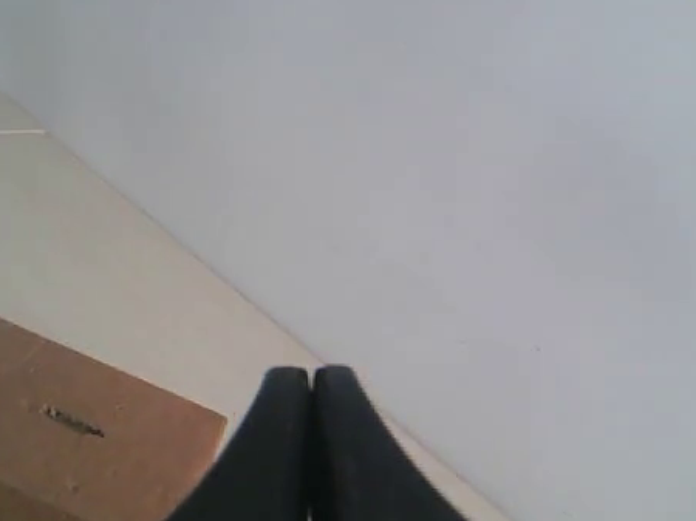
Which lies at a shorter distance from the camera: the point at x=78, y=90 or the point at x=92, y=416?
The point at x=92, y=416

Which lies at a shorter distance from the camera: the point at x=350, y=62 or the point at x=186, y=476?
The point at x=186, y=476

Which lies at a shorter distance from the camera: the point at x=620, y=507 or the point at x=316, y=197?
The point at x=620, y=507

Let me check the distance from the point at x=92, y=416 to the point at x=620, y=507. Measure in m.
0.460 m

